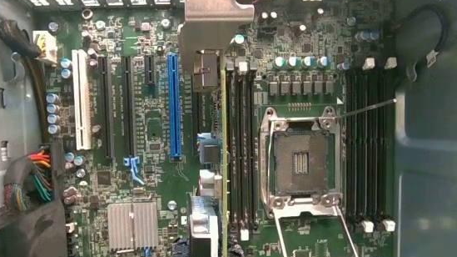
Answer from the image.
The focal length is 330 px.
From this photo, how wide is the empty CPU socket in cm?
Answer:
about 4.9 centimetres
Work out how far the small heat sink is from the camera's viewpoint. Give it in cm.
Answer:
about 30.1 centimetres
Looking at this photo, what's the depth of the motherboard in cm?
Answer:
about 30.0 centimetres
